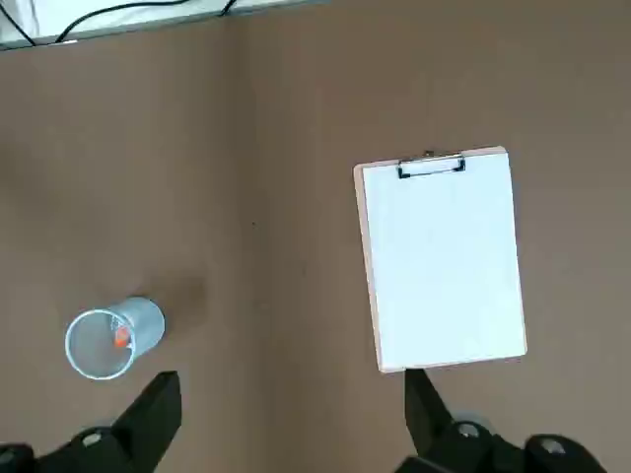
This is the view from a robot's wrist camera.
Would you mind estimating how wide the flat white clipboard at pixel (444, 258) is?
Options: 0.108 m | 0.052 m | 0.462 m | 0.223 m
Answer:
0.223 m
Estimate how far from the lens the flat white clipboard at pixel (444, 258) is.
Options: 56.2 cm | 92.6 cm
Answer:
56.2 cm
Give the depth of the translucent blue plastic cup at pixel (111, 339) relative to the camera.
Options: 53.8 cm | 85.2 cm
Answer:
53.8 cm
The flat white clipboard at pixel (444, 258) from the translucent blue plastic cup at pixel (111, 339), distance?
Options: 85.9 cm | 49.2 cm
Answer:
49.2 cm
